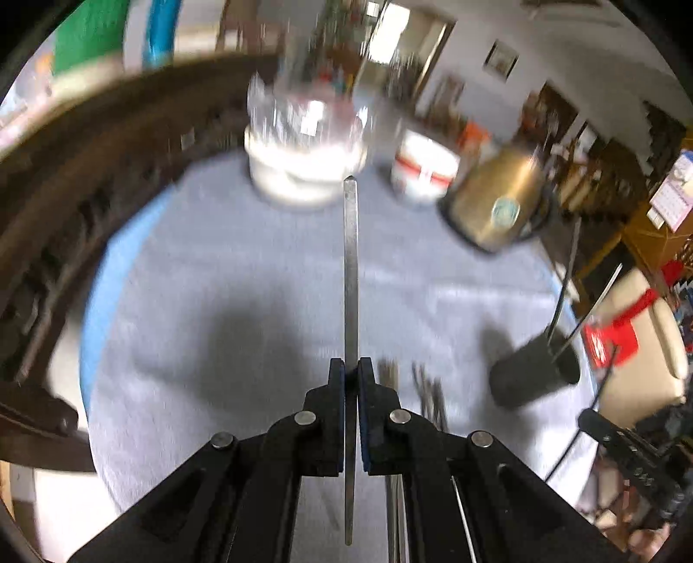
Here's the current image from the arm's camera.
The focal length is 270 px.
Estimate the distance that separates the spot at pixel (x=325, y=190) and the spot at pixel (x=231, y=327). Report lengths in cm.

Estimated: 17.2 centimeters.

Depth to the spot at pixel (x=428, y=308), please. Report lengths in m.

About 0.302 meters.

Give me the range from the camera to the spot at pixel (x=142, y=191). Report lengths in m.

Roughly 0.265 meters.

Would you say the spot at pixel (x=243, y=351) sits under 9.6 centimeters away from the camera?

No

